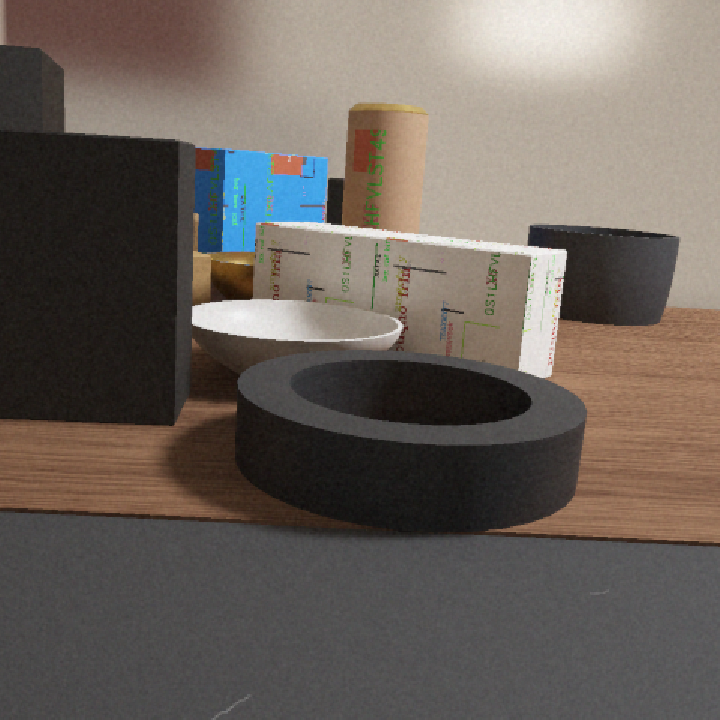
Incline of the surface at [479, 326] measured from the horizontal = 90°
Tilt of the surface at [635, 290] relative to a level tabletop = 85°
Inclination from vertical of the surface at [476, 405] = 0°
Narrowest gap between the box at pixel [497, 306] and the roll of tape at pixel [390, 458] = 56 mm
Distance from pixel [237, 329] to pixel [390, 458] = 189 mm
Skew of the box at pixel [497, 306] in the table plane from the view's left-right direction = 34°
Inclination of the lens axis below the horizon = 13°
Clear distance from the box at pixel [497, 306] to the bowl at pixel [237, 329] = 5 mm
